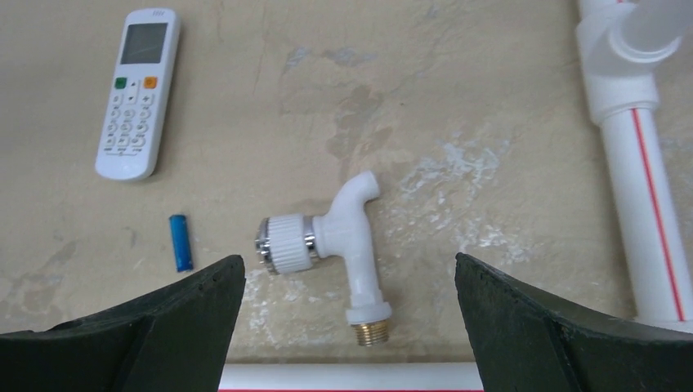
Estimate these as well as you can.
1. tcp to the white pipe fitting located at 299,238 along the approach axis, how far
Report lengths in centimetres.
5.0 cm
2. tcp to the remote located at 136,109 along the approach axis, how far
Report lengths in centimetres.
15.5 cm
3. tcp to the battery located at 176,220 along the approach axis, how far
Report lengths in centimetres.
8.7 cm
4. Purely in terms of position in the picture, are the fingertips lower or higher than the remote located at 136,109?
lower
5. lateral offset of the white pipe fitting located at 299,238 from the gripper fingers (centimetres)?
left 3.1 cm
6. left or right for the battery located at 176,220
left
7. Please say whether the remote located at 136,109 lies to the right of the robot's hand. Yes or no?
no
